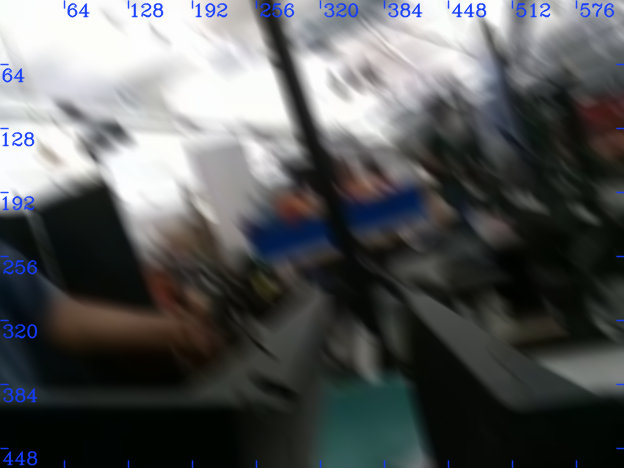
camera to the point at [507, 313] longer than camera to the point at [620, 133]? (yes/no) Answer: No.
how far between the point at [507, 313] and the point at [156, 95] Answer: 4.17 meters.
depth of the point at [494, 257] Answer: 1.18 meters.
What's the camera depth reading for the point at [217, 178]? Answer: 3.55 meters.
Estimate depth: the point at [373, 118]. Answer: 4.99 meters.
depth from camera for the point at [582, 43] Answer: 4.76 meters.
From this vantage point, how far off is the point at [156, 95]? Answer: 4.31 meters.
